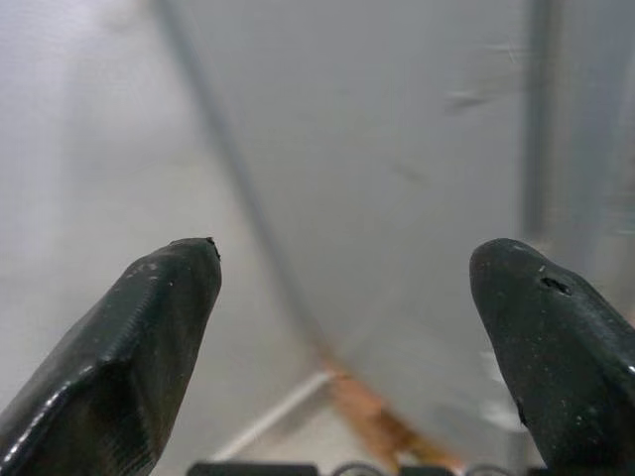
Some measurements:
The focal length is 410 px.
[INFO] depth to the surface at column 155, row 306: 0.07 m
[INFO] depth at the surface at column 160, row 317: 0.07 m
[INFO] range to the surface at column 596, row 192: 0.23 m
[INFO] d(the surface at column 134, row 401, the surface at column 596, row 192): 0.25 m
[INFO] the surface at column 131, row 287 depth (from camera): 0.07 m
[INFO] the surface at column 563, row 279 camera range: 0.07 m
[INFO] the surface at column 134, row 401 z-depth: 0.06 m
